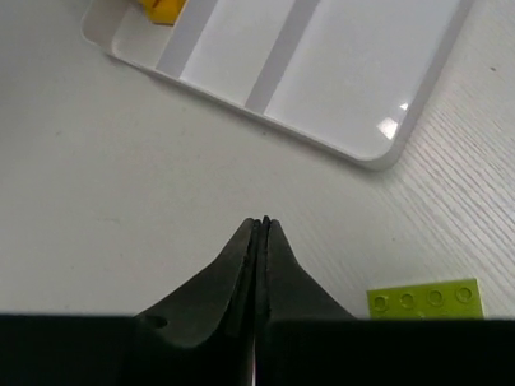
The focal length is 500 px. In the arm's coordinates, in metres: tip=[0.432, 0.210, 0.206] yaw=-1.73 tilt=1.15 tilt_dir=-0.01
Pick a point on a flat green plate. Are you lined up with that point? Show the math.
Flat green plate: at (426, 300)
Where the gripper would land if lowered vertically: (363, 266)
Error right in the image ≈ 0.040 m
Error up in the image ≈ -0.020 m
Image right, in the arm's axes = (cos(yaw), sin(yaw)) = (cos(-1.73), sin(-1.73)) = (-0.159, -0.987)
Image up, in the arm's axes = (-sin(yaw), cos(yaw)) = (0.987, -0.159)
Move = error right × image right + error up × image up = 0.040 × (-0.159, -0.987) + (-0.020) × (0.987, -0.159) = (-0.026, -0.036) m
New position = tip + move = (0.432, 0.210) + (-0.026, -0.036) = (0.406, 0.174) m
Length of the move = √((-0.026)² + (-0.036)²) = 0.044 m
Lined up (within 0.02 m)? 0.044 ≥ 0.02, so no
